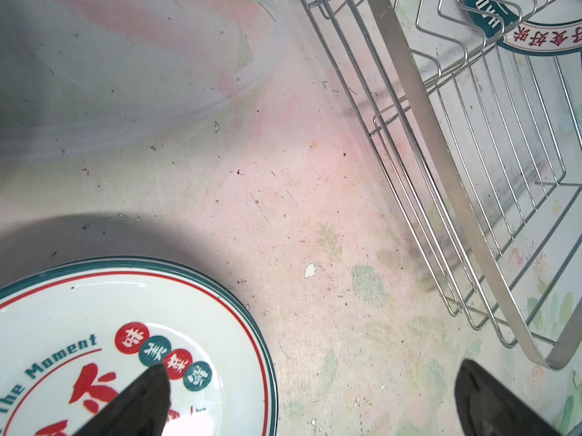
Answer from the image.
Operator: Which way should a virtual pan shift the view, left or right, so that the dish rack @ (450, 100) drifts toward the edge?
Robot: left
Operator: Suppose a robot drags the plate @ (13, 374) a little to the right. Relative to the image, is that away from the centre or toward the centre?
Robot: toward the centre
